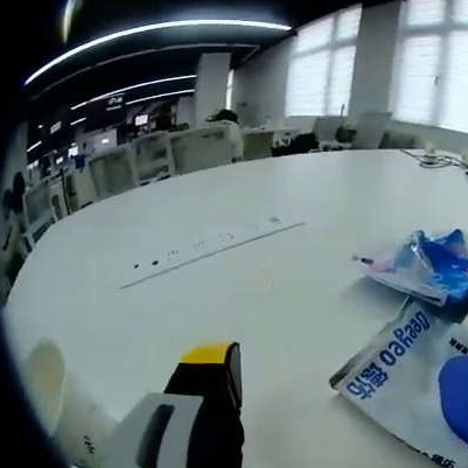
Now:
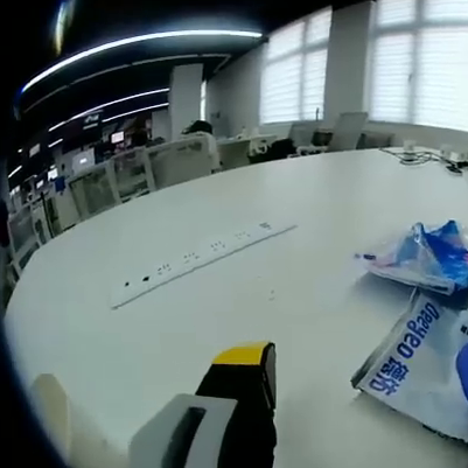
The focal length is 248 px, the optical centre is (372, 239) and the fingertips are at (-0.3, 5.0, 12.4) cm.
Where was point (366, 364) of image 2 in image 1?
[347, 366]
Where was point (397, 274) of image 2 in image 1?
[392, 281]
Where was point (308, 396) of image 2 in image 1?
[289, 390]
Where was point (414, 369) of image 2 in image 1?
[394, 377]
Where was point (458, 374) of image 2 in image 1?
[438, 387]
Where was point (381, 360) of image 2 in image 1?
[362, 364]
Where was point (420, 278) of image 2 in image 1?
[414, 286]
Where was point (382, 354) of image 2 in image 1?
[364, 358]
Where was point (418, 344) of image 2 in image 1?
[402, 353]
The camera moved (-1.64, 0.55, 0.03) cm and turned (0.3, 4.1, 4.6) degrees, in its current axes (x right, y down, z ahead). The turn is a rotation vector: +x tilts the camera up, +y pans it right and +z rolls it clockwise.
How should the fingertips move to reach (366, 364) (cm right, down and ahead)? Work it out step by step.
Match in image 1: (347, 366)
Lens distortion: noticeable, but triangulation still works here
With the camera's turn undone = (347, 366) rotated by (-0.3, -4.1, -4.6) degrees = (339, 371)
Parallax in x = 339 - 366 = -27 px
Pixels from centre = 339 - 372 = -33 px
Depth = (focal length · move right - pixels from centre · move ahead) / parallax = (248 · (-1.64) - (-33) · 0.03) / (-27) = (-406.72 - (-0.99)) / (-27) = -405.73 / (-27) = 15.0 cm
Right of the camera ≈ -0.4 cm
Down from the camera ≈ 8.3 cm
From the fingertips = (right, down, depth) - fingertips = (-0.4, 8.3, 15.0) - (-0.3, 5.0, 12.4) = (-0.1, 3.3, 2.6) cm
Is that point where the fingertips would close? no
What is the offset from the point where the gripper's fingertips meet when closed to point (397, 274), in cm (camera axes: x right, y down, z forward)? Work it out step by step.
Match in image 1: (392, 281)
Lens distortion: small
With the camera's turn undone = (392, 281) rotated by (-0.3, -4.1, -4.6) degrees = (378, 281)
Parallax in x = 378 - 397 = -19 px
Pixels from centre = 378 - 372 = 6 px
Depth = (focal length · move right - pixels from centre · move ahead) / parallax = (248 · (-1.64) - 6 · 0.03) / (-19) = (-406.72 - 0.18) / (-19) = -406.9 / (-19) = 21.4 cm
Right of the camera = (x - centre x) · depth / focal length = (397 - 372) · 21.4 / 248 = 2.2 cm
Down from the camera = (y - centre y) · depth / focal length = (274 - 239) · 21.4 / 248 = 3.0 cm
From the fingertips = (right, down, depth) - fingertips = (2.2, 3.0, 21.4) - (-0.3, 5.0, 12.4) = (2.5, -2.0, 9.0) cm
Is that point where the fingertips would close? no
